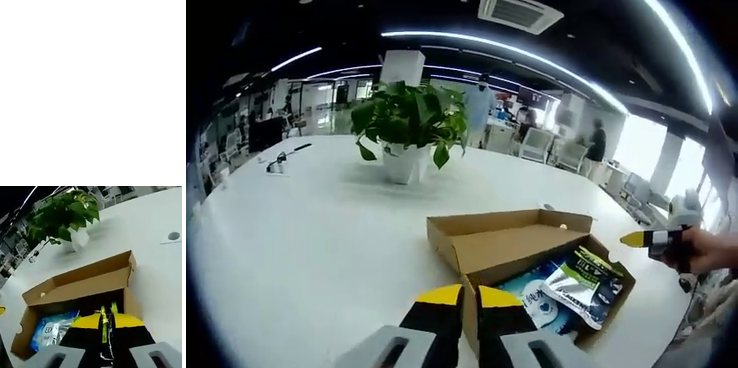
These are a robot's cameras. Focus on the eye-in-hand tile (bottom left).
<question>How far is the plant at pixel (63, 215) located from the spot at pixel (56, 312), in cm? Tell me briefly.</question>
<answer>About 39.1 cm, straight-line.</answer>
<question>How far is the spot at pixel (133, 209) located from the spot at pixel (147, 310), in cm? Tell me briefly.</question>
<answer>About 61.0 cm, straight-line.</answer>
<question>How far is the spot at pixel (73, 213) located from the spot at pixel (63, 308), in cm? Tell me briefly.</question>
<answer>About 40.3 cm, straight-line.</answer>
